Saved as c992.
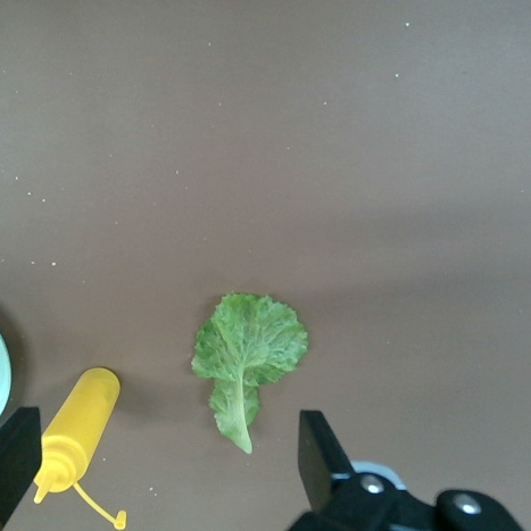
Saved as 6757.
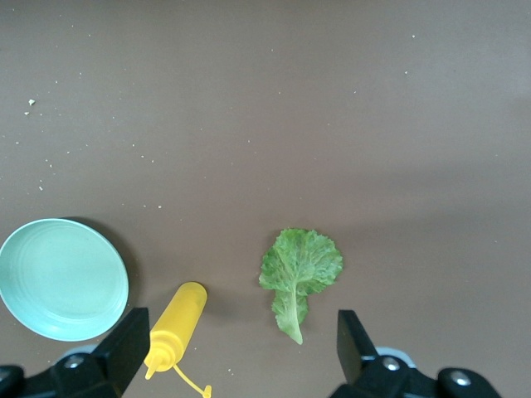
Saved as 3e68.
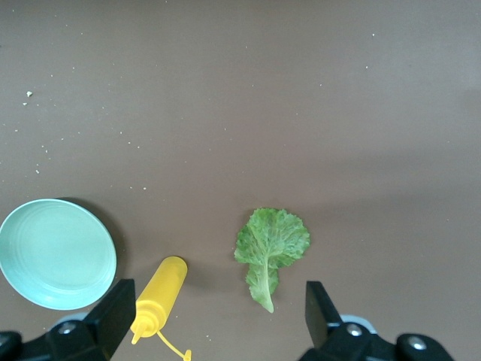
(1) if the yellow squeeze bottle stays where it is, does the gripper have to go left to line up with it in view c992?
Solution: Yes.
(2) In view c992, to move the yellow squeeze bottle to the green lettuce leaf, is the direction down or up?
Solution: Up.
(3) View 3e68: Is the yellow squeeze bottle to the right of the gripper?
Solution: No.
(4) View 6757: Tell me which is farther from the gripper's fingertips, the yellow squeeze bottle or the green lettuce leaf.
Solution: The green lettuce leaf.
